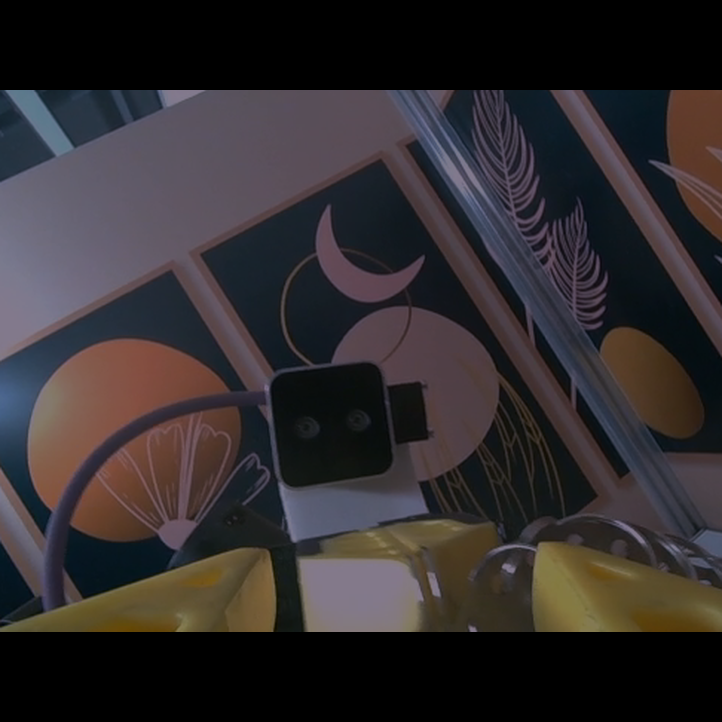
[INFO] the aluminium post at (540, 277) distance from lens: 869mm
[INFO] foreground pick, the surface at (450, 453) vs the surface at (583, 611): the surface at (583, 611)
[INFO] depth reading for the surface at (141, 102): 2738mm
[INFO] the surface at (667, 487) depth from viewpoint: 855mm
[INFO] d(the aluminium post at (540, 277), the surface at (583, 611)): 850mm
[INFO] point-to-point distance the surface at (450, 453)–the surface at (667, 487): 336mm
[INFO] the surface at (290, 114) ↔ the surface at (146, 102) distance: 2241mm
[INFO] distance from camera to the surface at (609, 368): 852mm
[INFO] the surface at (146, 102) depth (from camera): 2745mm
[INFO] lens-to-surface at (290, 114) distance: 864mm
